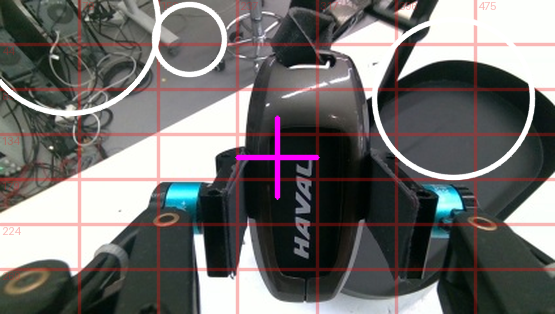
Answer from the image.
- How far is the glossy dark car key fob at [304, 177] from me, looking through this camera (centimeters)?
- The glossy dark car key fob at [304, 177] sits 8.3 cm from the camera.
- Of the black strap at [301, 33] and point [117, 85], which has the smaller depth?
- Depth-wise, of the black strap at [301, 33] and point [117, 85], the nearer is the black strap at [301, 33].
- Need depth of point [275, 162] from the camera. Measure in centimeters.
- The depth of point [275, 162] is 8.2 cm.
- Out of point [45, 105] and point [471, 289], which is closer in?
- Between point [471, 289] and point [45, 105], the nearer to the camera turns out to be point [471, 289].
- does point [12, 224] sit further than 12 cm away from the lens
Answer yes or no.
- Yes.
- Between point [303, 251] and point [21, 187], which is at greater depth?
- Seen from the camera, of point [303, 251] and point [21, 187] the further one is point [21, 187].
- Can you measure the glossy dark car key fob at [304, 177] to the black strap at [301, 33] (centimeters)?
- Measured in 3D, the distance from the glossy dark car key fob at [304, 177] to the black strap at [301, 33] is 4.0 cm.
